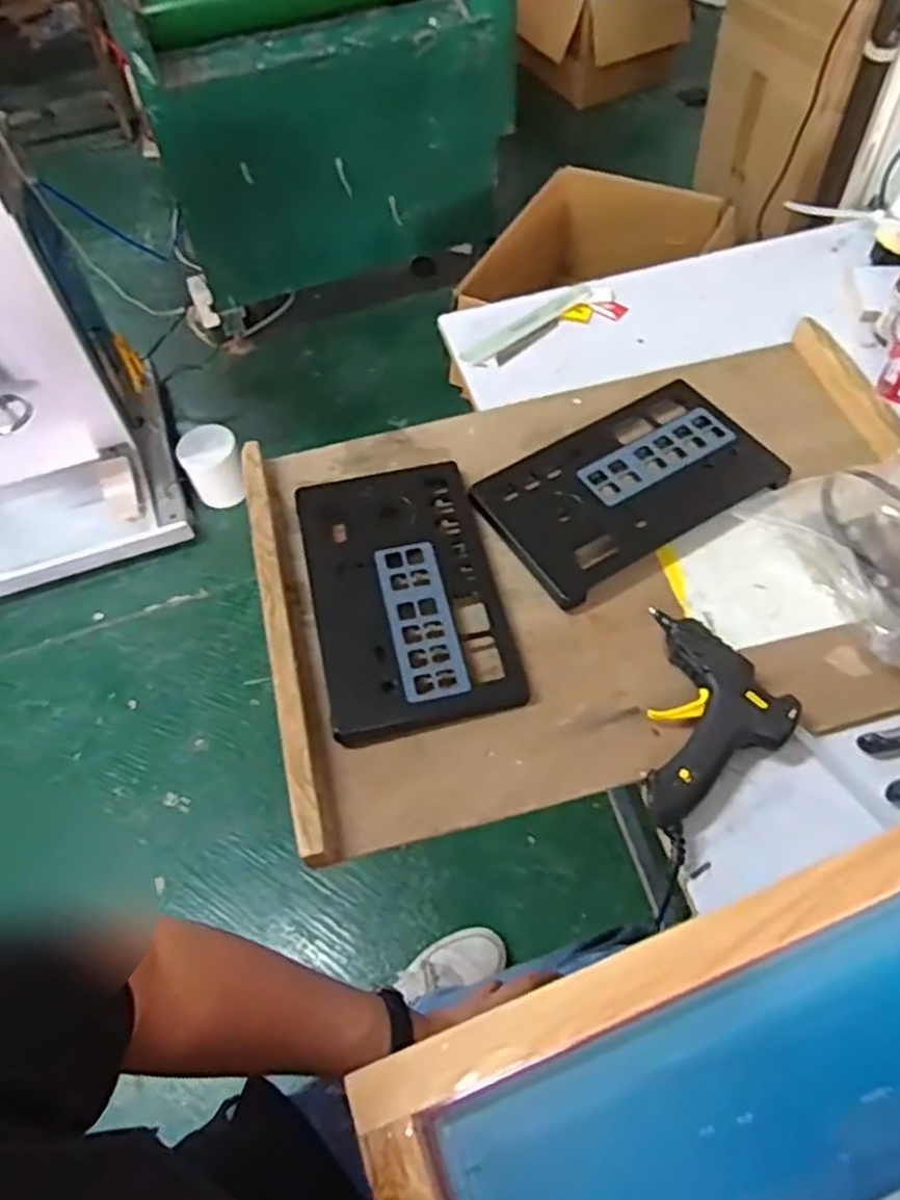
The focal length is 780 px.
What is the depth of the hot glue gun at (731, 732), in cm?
57.5
